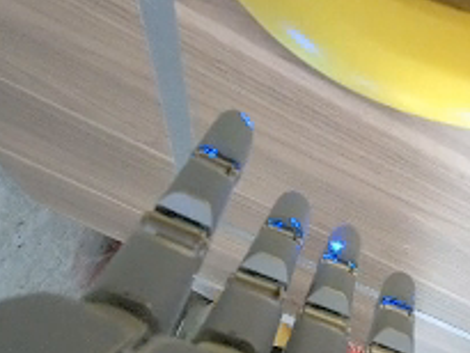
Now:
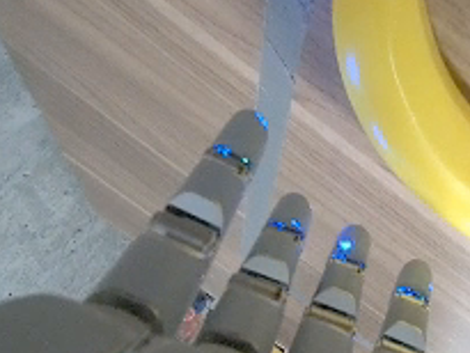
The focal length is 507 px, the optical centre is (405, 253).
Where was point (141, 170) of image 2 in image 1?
[59, 137]
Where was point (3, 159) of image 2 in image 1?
out of view
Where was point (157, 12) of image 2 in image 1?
out of view
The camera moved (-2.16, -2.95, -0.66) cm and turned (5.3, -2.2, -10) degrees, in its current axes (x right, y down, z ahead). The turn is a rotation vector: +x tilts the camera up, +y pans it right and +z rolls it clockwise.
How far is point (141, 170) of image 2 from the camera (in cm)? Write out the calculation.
In image 1: (59, 137)
Lens distortion: small, but non-square pixels can throw off triangulation
Estimated depth ≈ 44.8 cm
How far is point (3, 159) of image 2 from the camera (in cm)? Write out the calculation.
In image 1: out of view, so can't triangulate
Estimated depth ≈ 47.3 cm
